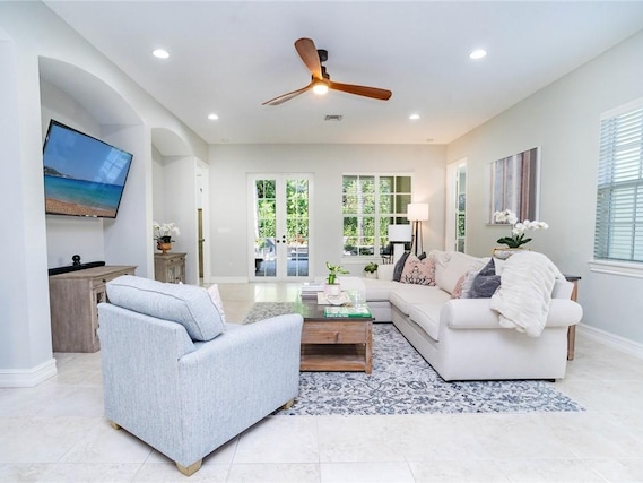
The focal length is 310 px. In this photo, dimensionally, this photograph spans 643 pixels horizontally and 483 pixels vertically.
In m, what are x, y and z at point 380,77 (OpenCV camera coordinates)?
(0.65, -1.83, 3.55)

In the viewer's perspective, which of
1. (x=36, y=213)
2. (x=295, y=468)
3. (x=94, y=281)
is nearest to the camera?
(x=295, y=468)

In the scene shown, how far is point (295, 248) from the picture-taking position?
657 centimetres

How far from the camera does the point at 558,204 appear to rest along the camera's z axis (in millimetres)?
3718

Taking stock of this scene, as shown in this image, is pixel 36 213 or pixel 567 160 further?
pixel 567 160

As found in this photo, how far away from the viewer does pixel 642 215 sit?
9.44 ft

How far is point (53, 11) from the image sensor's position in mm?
2365

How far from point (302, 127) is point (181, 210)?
2.55m

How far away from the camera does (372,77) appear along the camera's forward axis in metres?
3.55

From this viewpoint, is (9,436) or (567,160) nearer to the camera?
(9,436)

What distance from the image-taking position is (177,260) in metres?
4.94

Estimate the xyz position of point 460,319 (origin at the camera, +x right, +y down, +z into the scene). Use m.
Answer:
(0.96, 0.54, 2.23)

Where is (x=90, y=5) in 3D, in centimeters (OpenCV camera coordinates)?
(-173, -177, 230)

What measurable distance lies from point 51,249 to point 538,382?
14.5 ft

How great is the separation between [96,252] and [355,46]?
361 cm

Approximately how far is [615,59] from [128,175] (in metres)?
5.16

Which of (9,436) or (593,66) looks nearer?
(9,436)

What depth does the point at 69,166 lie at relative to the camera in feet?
9.32

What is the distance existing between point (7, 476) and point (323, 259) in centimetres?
537

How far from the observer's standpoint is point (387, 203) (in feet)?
21.9

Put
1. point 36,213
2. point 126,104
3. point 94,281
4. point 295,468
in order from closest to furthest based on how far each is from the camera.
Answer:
point 295,468 → point 36,213 → point 94,281 → point 126,104

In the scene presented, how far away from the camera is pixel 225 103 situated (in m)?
4.18

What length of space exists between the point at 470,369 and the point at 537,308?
2.05 ft
